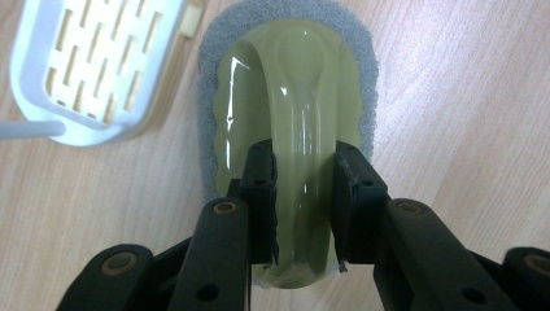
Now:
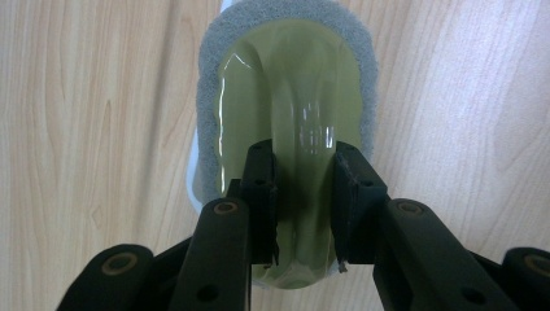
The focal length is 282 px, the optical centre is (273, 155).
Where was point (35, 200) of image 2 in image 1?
out of view
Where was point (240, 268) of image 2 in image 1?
on the gripper
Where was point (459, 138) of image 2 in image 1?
hidden
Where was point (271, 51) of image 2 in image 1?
moved
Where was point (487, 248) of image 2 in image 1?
hidden
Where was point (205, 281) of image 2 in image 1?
on the gripper
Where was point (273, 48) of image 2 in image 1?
moved
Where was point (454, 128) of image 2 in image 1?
hidden
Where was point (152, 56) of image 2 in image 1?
out of view
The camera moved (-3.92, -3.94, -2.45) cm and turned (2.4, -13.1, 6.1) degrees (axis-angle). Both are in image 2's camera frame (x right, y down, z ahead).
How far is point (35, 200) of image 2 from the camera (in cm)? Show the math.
Match in image 1: out of view, so can't triangulate
Depth ≈ 26.4 cm
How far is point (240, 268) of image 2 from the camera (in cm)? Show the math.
Match in image 1: it moves with the camera, so can't triangulate
Depth ≈ 5.4 cm
